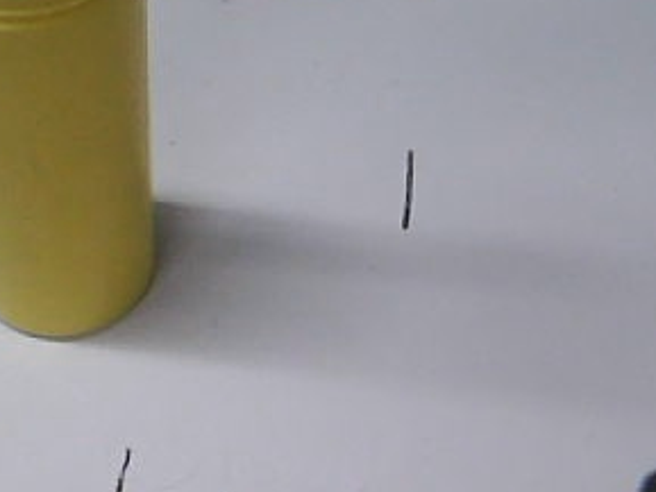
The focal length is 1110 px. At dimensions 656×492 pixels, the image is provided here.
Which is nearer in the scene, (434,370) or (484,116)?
(434,370)

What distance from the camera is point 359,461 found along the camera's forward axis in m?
0.357

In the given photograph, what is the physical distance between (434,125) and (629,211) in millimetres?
82

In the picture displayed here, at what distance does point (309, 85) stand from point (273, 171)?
0.048m

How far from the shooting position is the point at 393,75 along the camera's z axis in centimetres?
46.0

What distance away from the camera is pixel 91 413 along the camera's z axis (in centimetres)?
35.5

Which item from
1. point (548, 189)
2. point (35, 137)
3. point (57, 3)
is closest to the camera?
point (57, 3)

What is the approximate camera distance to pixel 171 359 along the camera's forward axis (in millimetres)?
370

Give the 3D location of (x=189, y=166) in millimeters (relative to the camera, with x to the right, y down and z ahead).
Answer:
(-52, -30, 420)

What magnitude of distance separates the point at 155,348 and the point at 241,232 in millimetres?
58

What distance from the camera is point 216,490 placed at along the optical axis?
0.345m

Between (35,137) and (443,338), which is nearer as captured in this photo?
(35,137)

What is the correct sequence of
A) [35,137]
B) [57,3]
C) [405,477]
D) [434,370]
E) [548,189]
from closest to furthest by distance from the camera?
[57,3], [35,137], [405,477], [434,370], [548,189]

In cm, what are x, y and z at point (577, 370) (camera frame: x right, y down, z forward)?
(8.6, 4.3, 38.7)

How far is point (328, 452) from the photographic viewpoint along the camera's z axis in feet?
1.174

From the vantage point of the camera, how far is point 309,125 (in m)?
0.440

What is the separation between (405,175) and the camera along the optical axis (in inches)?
16.92

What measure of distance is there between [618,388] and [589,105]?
0.131 metres

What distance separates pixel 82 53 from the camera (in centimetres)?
27.0

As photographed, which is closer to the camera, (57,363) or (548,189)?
(57,363)

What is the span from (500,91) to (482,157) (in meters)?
0.037

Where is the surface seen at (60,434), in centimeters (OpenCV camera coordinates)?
(-8.5, 6.0, 35.0)

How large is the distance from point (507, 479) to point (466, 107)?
162 millimetres
